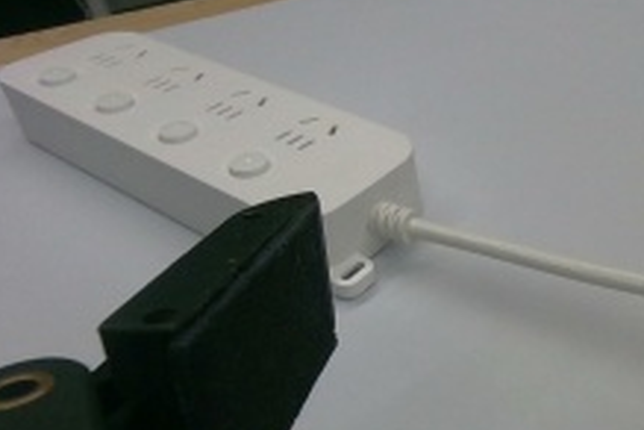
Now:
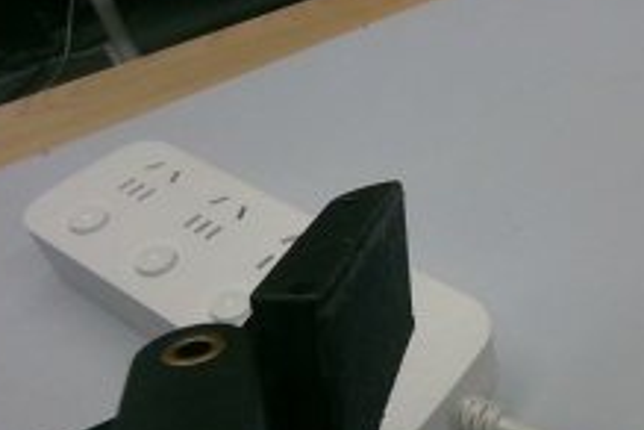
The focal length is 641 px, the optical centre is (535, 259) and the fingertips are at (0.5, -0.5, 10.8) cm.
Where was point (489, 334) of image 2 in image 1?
[409, 155]
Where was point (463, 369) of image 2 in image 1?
[377, 177]
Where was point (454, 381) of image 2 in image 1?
[367, 185]
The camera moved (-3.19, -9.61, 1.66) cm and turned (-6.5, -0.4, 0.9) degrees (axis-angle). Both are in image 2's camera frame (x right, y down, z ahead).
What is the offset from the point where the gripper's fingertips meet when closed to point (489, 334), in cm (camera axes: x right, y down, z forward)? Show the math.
Same point in image 1: (409, 155)
Lens distortion: small
Without the rotation = (409, 155) rotated by (6.5, 0.4, -0.9) degrees = (408, 81)
Disparity in y = 81 − 334 = -253 px
Pixels from centre = 81 − 259 = -178 px
Depth = (focal length × move down − pixels from centre × move ahead) ÷ disparity = (641 × (-9.61) − (-178) × 1.66) ÷ (-253) = (-6160.01 − (-295.48)) ÷ (-253) = -5864.53 ÷ (-253) = 23.2 cm
Right of the camera = (x − centre x) × depth ÷ focal length = (489 − 535) × 23.2 ÷ 641 = -1.7 cm
Down from the camera = (y − centre y) × depth ÷ focal length = (334 − 259) × 23.2 ÷ 641 = 2.7 cm
From the fingertips = (right, down, depth) − fingertips = (-1.7, 2.7, 23.2) − (0.5, -0.5, 10.8) = (-2.2, 3.2, 12.4) cm
Between the fingers? no
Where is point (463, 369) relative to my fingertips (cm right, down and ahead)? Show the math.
Same point in image 1: (377, 177)
Lens distortion: small
Without the rotation = (377, 177) rotated by (6.5, 0.4, -0.9) degrees = (377, 104)
Disparity in y = 104 − 369 = -265 px
Pixels from centre = 104 − 259 = -155 px
Depth = (focal length × move down − pixels from centre × move ahead) ÷ disparity = (641 × (-9.61) − (-155) × 1.66) ÷ (-265) = (-6160.01 − (-257.3)) ÷ (-265) = -5902.71 ÷ (-265) = 22.3 cm
Right of the camera = (x − centre x) × depth ÷ focal length = (463 − 535) × 22.3 ÷ 641 = -2.5 cm
Down from the camera = (y − centre y) × depth ÷ focal length = (369 − 259) × 22.3 ÷ 641 = 3.8 cm
From the fingertips = (right, down, depth) − fingertips = (-2.5, 3.8, 22.3) − (0.5, -0.5, 10.8) = (-3.0, 4.3, 11.5) cm
Between the fingers? no
